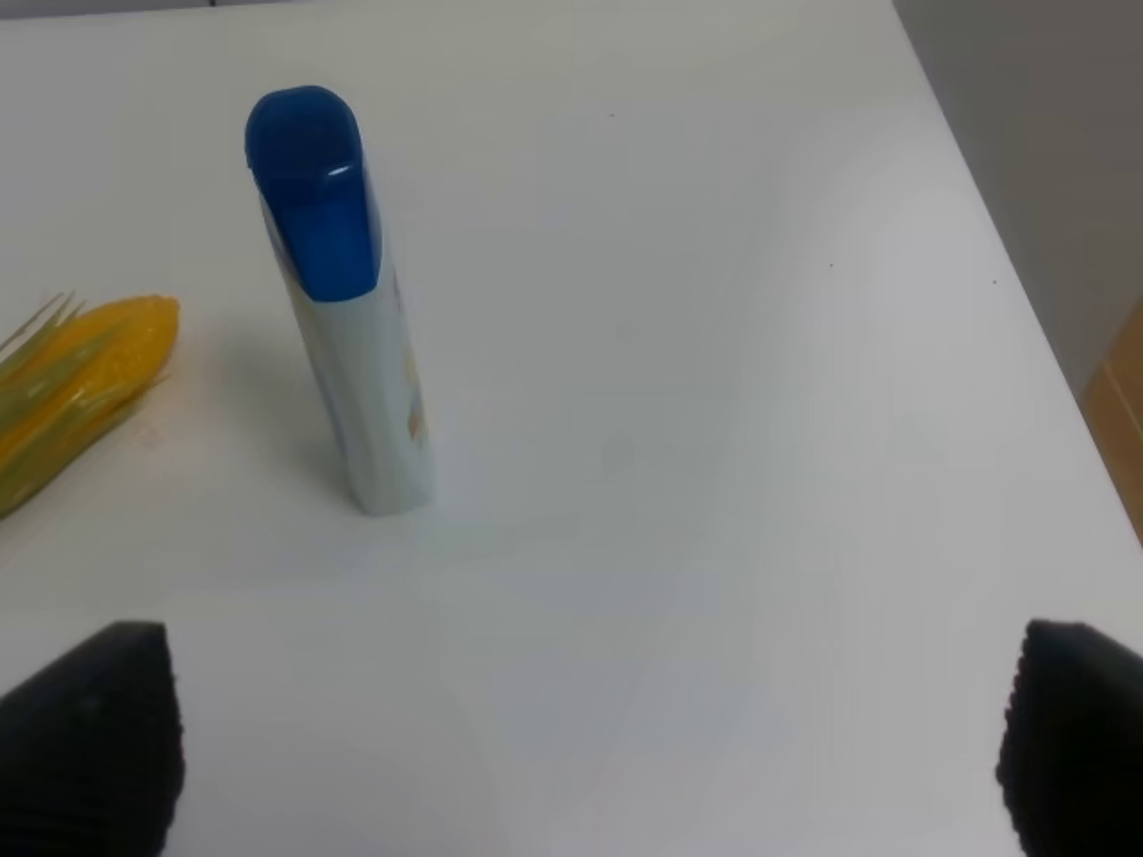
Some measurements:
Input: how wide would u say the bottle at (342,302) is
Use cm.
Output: 3.2
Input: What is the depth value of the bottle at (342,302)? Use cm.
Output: 32.2
